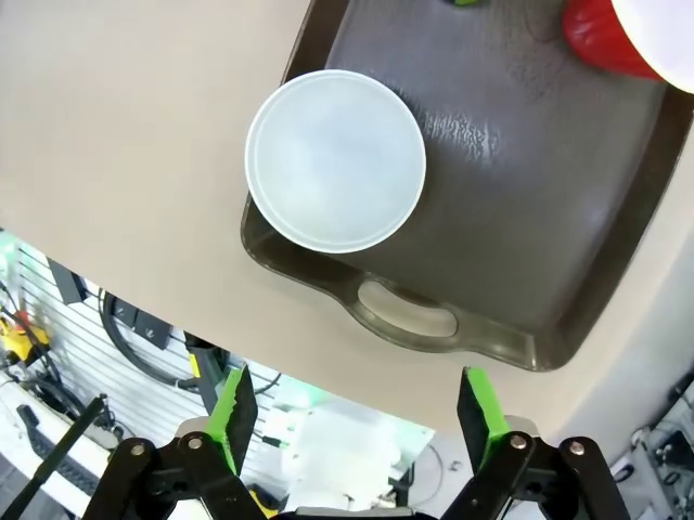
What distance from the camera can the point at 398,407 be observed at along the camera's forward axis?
1.212 feet

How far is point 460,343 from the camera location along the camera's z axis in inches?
11.88

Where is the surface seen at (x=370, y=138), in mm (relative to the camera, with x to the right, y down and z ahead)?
(12, -92, 266)

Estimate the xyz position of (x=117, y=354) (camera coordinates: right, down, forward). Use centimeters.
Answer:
(-42.3, 15.5, 61.2)

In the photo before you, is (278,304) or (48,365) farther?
(48,365)

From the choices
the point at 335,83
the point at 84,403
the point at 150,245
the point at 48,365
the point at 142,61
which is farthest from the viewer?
the point at 84,403

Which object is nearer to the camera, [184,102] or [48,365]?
[184,102]

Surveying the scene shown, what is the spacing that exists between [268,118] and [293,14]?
90 millimetres

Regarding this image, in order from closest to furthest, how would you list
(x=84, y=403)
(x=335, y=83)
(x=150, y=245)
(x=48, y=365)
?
(x=335, y=83) → (x=150, y=245) → (x=48, y=365) → (x=84, y=403)

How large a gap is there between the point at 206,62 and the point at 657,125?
14.16 inches

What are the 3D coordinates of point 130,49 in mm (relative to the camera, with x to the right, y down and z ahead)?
(-194, -192, 268)

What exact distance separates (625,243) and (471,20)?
202mm

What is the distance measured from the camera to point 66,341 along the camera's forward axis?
2.074 ft

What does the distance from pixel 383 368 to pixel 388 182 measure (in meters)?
0.172

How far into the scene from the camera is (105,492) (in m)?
0.071

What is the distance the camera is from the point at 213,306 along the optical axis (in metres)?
0.355

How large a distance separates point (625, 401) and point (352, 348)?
1635 mm

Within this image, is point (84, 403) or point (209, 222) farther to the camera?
point (84, 403)

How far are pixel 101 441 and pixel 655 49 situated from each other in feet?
3.428

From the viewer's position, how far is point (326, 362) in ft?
1.181

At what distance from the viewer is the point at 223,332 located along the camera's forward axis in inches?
14.40

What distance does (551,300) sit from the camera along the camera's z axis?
29.8 centimetres

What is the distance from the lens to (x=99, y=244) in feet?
1.151
